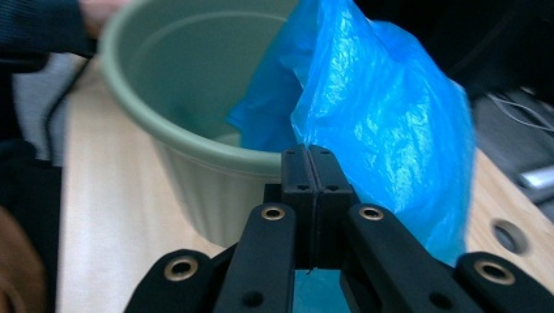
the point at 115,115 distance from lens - 39.3 cm
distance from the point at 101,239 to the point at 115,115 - 18.2 cm
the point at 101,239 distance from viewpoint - 29.0 cm
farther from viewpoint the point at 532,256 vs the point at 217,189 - the point at 532,256
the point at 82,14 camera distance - 32.1 cm
